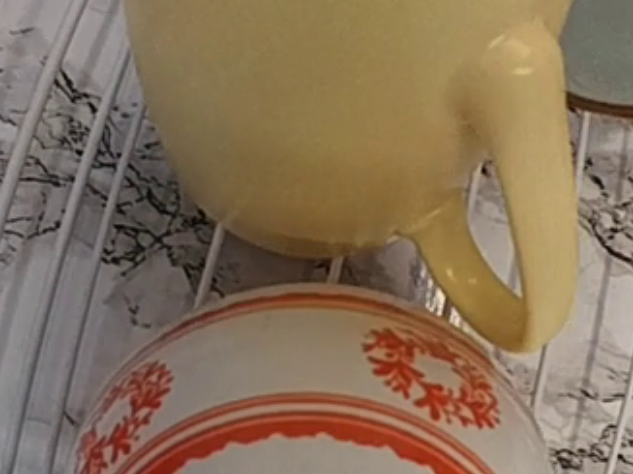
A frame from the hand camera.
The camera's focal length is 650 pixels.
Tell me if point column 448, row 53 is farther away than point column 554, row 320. no
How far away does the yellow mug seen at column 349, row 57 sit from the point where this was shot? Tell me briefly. 76 mm, roughly.
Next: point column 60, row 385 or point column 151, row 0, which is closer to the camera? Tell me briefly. point column 151, row 0
